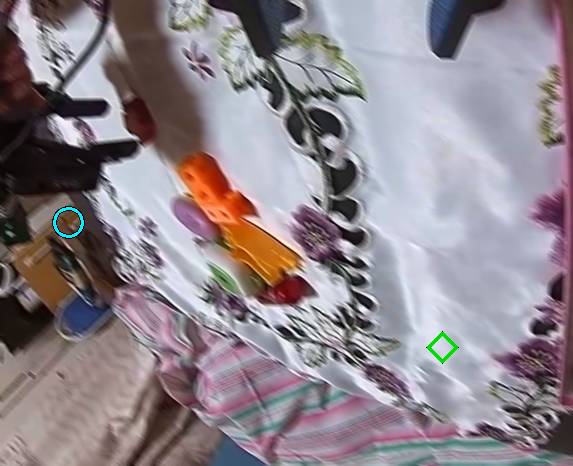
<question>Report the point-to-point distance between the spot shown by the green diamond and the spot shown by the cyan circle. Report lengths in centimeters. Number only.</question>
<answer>238.3</answer>
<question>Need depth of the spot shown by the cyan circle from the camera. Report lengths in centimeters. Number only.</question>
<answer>225.9</answer>
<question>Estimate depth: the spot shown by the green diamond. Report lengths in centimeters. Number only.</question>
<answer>32.3</answer>
